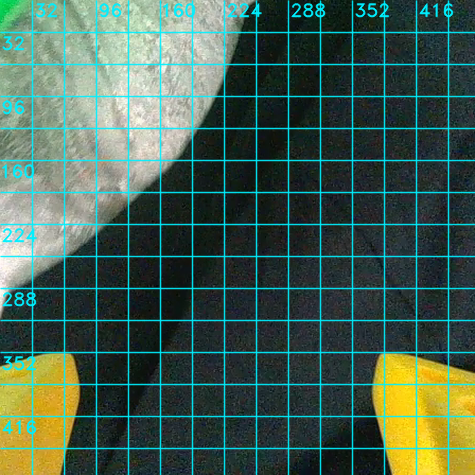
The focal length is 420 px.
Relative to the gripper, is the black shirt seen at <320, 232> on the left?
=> No.
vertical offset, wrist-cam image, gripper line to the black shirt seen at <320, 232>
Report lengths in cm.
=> 0.2 centimetres up.
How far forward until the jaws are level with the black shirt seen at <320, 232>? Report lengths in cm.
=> 6.8 centimetres.
